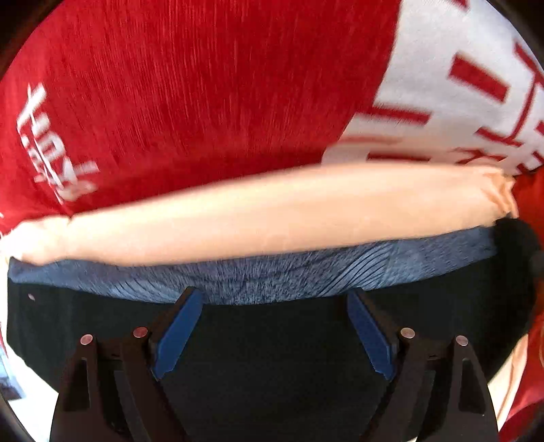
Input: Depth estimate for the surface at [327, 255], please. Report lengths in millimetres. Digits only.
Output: 130
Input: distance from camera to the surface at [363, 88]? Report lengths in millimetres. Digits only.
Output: 78
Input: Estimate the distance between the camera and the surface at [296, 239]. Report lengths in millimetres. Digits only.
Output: 133
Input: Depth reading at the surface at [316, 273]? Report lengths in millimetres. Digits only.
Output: 129
